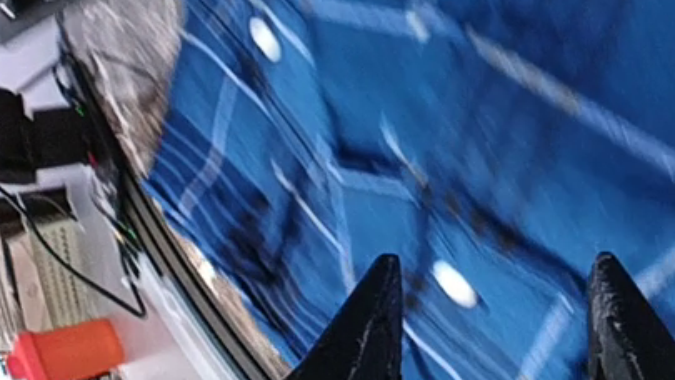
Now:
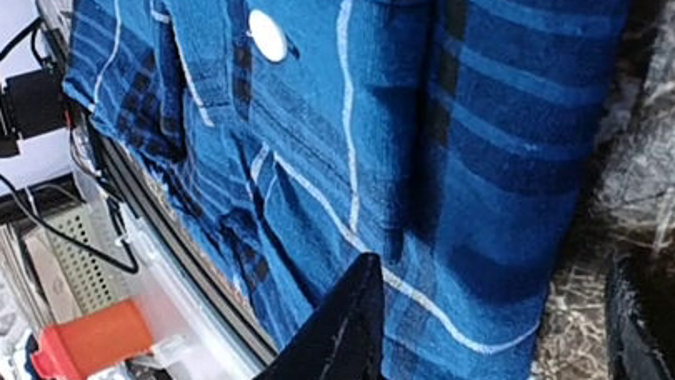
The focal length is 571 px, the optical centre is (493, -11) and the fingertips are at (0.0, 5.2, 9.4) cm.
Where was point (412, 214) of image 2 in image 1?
out of view
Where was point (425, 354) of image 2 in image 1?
out of view
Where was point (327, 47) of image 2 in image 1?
[524, 320]
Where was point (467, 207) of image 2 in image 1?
out of view
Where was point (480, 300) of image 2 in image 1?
out of view
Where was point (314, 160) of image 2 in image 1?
[477, 366]
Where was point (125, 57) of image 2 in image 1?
[226, 188]
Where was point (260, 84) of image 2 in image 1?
[434, 306]
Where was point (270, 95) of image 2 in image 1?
[443, 315]
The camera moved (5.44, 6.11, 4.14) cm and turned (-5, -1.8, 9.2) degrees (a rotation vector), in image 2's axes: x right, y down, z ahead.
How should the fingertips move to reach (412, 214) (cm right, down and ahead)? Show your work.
Same point in image 1: out of view, so can't triangulate
Depth by eye ≈ 10.3 cm
Right of the camera ≈ -1.5 cm
Down from the camera ≈ 4.3 cm
Offset = (right, down, depth) - fingertips = (-1.5, 4.3, 10.3) - (0.0, 5.2, 9.4) = (-1.5, -0.9, 0.9) cm
Is that point where the fingertips would close? maybe
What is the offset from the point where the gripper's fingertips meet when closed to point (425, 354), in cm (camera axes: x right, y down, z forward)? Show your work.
Same point in image 1: out of view, so can't triangulate
Depth by eye ≈ 11.4 cm
Right of the camera ≈ -1.6 cm
Down from the camera ≈ 8.5 cm
Offset = (right, down, depth) - fingertips = (-1.6, 8.5, 11.4) - (0.0, 5.2, 9.4) = (-1.6, 3.3, 2.0) cm
Is that point where the fingertips would close? no
